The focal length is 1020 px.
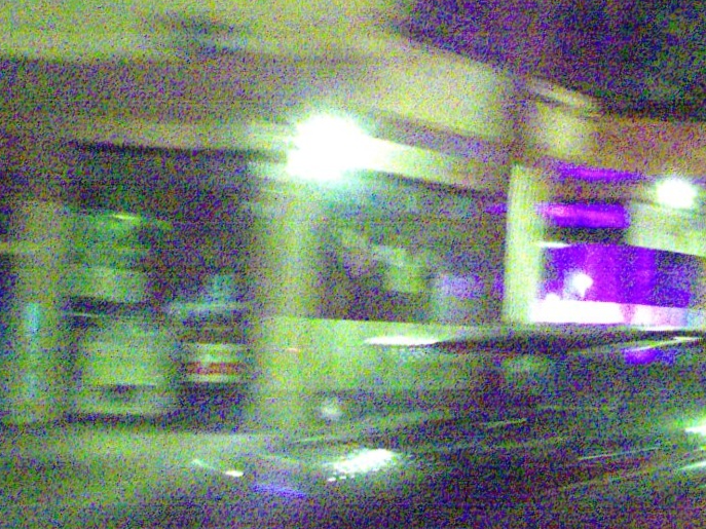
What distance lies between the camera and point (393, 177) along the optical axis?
1119 cm

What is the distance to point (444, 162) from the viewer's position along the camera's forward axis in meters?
11.6

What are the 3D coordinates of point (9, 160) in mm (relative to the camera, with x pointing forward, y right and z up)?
(9910, -3396, 987)

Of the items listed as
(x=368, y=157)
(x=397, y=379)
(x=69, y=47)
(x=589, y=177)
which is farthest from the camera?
(x=589, y=177)

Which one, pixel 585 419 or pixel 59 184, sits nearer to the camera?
pixel 585 419

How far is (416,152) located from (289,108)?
11.8 ft

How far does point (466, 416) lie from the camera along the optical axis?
5.18m

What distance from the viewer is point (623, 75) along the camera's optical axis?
1162cm

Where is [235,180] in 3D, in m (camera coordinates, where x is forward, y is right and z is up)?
(10.04, -1.16, 0.79)

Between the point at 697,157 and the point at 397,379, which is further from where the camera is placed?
the point at 697,157

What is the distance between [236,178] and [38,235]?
1989mm

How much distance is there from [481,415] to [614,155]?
7444 millimetres

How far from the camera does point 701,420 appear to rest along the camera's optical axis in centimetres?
443

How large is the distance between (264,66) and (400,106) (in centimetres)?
177

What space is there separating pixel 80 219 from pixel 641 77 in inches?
263

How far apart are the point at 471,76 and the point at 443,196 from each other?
3212 millimetres

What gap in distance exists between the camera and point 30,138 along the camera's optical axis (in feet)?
32.4

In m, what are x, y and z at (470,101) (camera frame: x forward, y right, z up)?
(8.67, 0.97, 1.32)

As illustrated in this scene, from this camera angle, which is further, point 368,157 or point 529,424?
point 368,157

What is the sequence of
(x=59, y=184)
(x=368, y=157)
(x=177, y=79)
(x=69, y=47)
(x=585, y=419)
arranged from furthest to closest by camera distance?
(x=368, y=157) → (x=59, y=184) → (x=177, y=79) → (x=69, y=47) → (x=585, y=419)

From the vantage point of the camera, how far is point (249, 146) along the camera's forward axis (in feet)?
32.6

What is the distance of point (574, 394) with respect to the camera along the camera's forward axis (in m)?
3.77

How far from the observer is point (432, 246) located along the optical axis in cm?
1154
